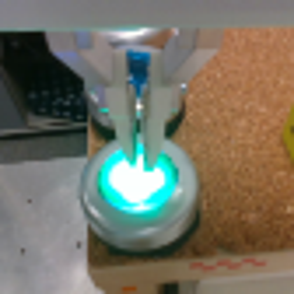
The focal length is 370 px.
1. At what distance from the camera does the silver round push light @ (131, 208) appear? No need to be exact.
approx. 7 in
